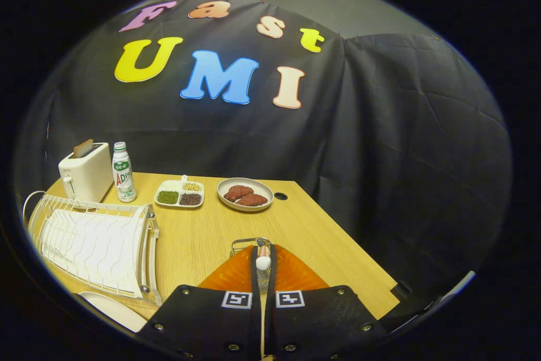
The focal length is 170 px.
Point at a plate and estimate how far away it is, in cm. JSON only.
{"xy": [259, 187], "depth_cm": 67.5}
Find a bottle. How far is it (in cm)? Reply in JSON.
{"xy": [122, 171], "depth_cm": 33.7}
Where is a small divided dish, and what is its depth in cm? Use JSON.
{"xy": [171, 185], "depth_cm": 53.7}
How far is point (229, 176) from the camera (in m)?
0.92
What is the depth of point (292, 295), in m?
0.07
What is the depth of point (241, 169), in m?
0.92
